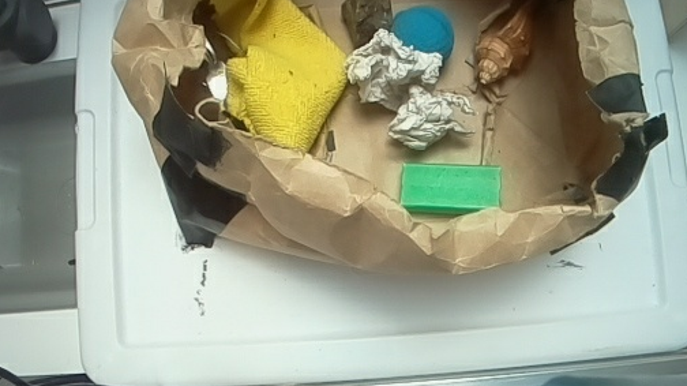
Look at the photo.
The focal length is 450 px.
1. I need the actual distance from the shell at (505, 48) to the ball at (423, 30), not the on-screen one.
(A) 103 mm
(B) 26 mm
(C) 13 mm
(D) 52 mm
(D)
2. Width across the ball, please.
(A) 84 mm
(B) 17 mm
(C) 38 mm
(C)
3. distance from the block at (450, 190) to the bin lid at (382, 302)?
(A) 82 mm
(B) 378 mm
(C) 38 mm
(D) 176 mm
(A)
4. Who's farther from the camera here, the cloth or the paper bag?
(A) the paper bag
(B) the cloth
(B)
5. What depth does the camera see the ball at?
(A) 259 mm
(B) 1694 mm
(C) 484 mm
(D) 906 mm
(A)
